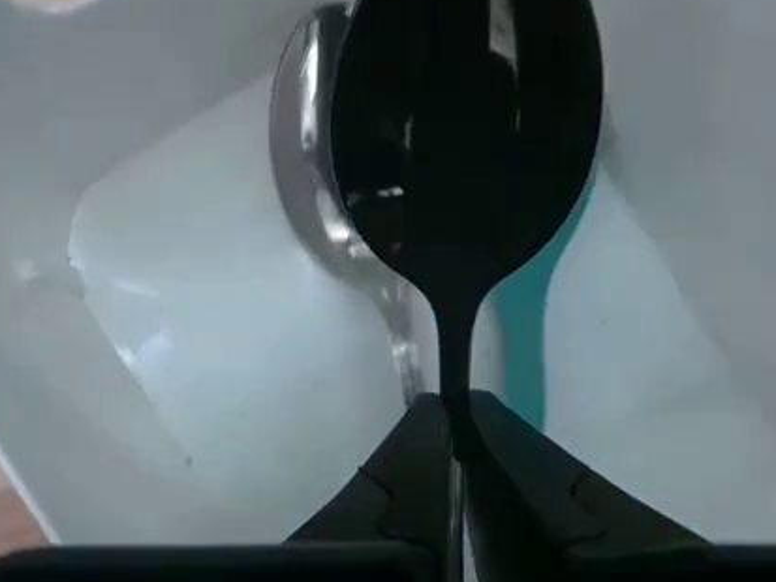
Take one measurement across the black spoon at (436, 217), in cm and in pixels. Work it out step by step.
Actual size ≈ 3.5 cm
Endpoints: (350, 217), (566, 217)
Apparent size = 566 − 350 = 216 px
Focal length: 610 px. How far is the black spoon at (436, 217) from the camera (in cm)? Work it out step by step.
Distance = focal length × actual size ÷ apparent size = 610 × 3.5 ÷ 216 = 9.9 cm
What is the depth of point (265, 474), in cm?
14.0
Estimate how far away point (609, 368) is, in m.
0.152
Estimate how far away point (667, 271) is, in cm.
15.7
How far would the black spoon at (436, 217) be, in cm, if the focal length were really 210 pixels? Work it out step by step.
Distance = focal length × actual size ÷ apparent size = 210 × 3.5 ÷ 216 = 3.4 cm
